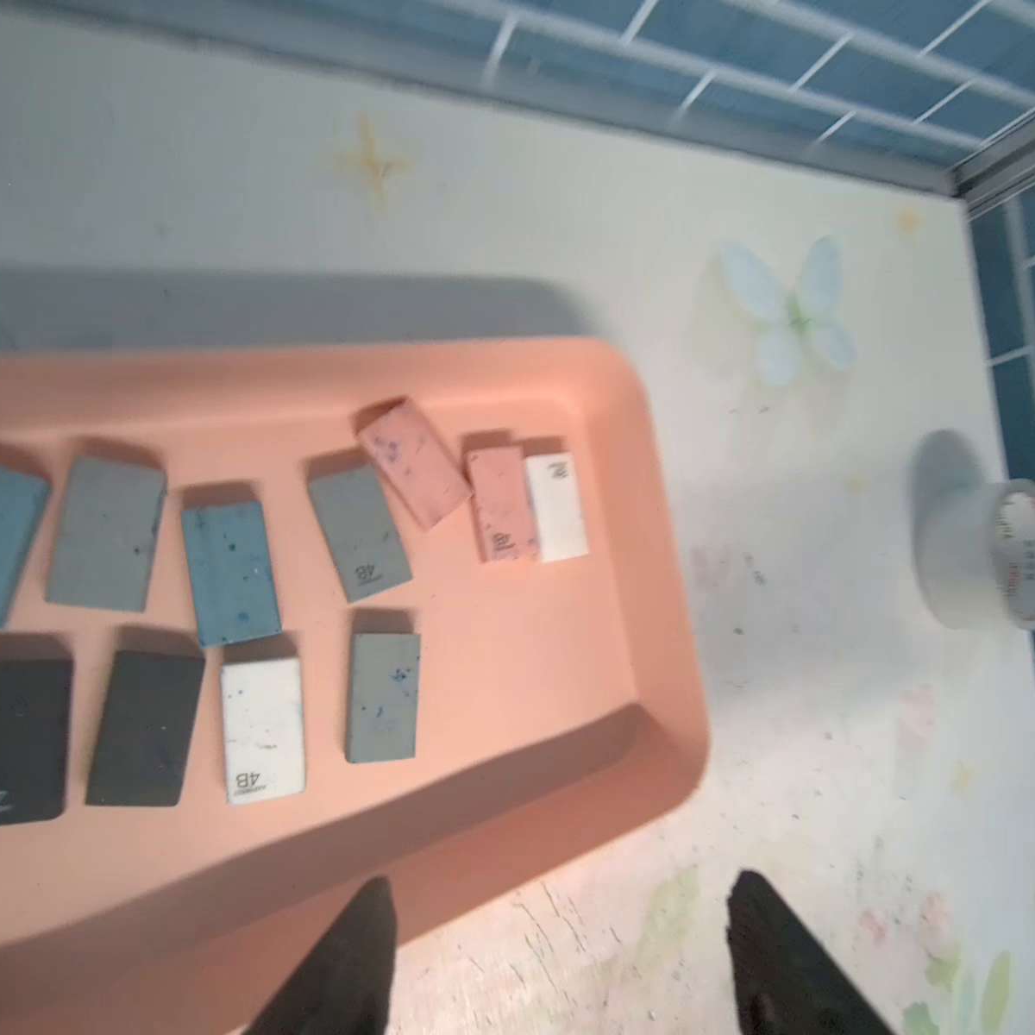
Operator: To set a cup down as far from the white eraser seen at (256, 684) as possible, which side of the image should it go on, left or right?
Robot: right
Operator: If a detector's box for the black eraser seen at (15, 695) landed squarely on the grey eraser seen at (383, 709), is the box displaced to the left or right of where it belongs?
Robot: right
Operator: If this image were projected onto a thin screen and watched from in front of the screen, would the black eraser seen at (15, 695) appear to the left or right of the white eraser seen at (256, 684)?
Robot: left
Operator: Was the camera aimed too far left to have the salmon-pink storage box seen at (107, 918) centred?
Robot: no
